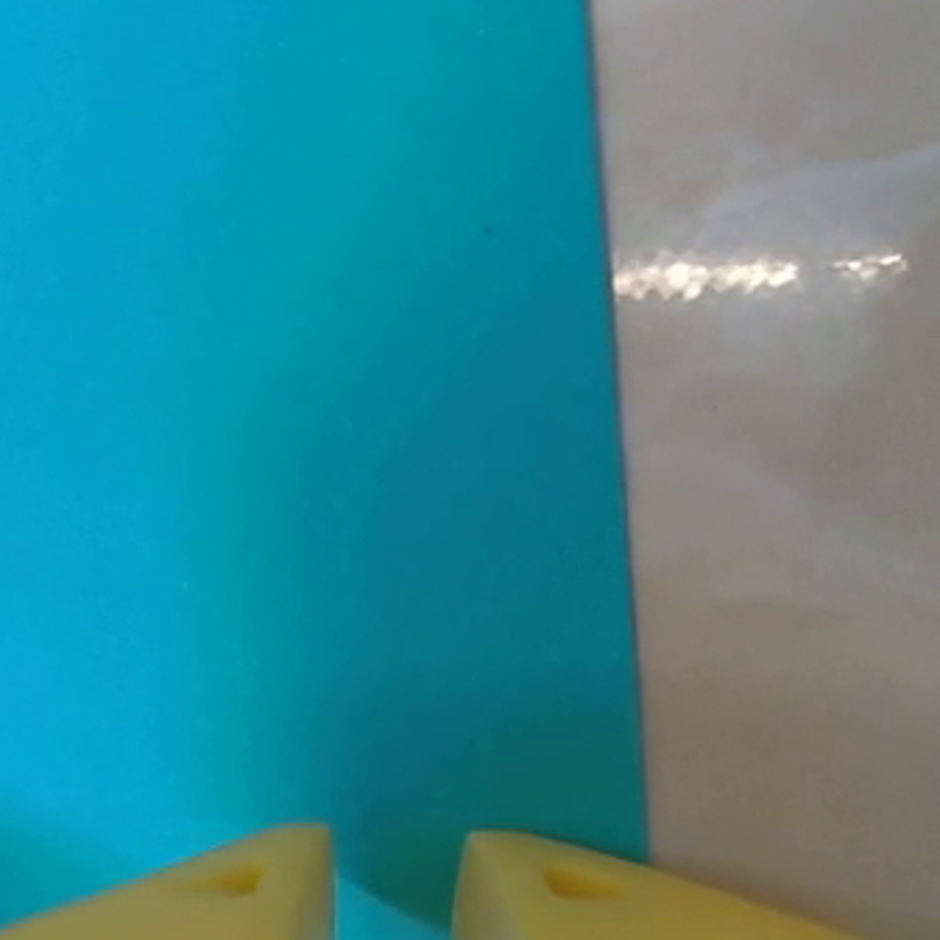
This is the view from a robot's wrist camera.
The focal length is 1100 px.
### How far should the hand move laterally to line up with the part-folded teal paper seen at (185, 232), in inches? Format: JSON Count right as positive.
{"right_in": -0.7}

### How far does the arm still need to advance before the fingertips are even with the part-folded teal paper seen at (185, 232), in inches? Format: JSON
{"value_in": 0.9}

